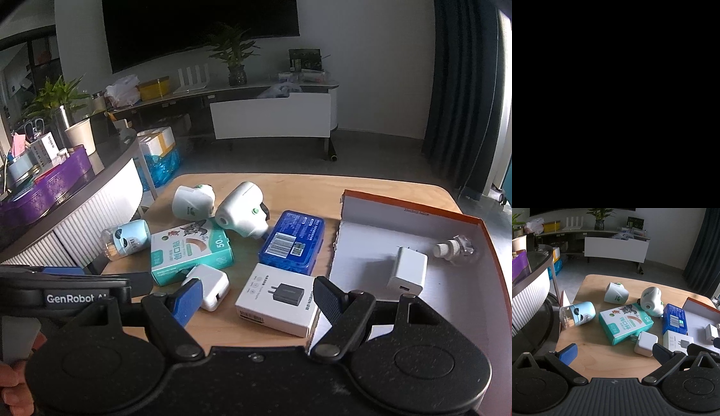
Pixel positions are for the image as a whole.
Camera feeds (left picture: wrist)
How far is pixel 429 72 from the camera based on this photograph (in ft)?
3.117

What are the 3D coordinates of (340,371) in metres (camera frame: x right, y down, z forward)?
(0.020, 0.036, 0.048)

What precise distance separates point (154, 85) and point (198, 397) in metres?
1.635

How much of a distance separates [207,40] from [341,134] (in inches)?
41.61

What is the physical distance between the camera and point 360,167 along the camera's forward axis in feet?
3.853

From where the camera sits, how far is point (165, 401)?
38mm

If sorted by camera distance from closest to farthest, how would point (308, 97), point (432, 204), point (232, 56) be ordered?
point (432, 204) → point (308, 97) → point (232, 56)

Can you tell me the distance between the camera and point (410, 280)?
206mm

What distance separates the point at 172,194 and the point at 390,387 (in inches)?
17.52

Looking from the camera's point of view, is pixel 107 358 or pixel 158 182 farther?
pixel 158 182

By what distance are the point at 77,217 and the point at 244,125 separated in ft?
2.914

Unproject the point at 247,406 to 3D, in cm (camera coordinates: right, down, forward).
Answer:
(-0.2, 3.7, 3.9)

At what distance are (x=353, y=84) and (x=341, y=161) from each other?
530mm

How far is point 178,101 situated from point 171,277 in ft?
4.484

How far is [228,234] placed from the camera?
0.325 meters

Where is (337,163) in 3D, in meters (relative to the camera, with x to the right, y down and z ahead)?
(0.433, -0.331, 1.217)

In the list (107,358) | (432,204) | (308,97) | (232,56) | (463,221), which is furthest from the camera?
(232,56)

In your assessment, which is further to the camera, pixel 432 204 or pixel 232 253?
pixel 432 204

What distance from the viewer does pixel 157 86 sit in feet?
4.046

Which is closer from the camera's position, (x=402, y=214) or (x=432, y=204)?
(x=402, y=214)

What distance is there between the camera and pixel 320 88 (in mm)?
999

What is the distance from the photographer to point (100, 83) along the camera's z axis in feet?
4.413

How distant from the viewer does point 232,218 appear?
270 millimetres
